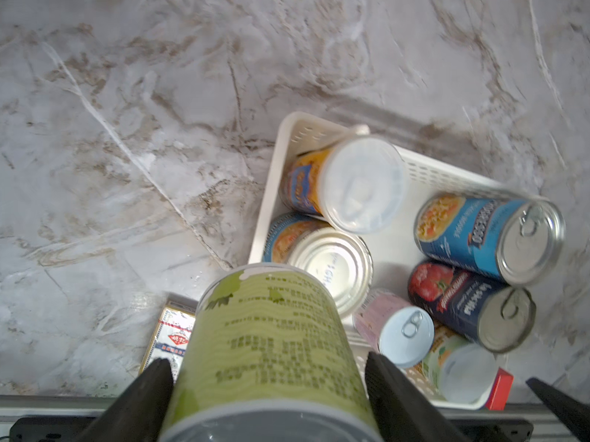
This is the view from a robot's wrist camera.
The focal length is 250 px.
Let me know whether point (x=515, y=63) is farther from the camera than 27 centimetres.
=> yep
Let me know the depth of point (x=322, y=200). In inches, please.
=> Estimated at 6.9 inches.
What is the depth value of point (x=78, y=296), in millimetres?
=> Its depth is about 254 millimetres.
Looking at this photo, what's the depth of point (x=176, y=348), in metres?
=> 0.275 metres, roughly.
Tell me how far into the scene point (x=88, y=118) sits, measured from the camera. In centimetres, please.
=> Maybe 24.0 centimetres.
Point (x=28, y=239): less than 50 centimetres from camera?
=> yep
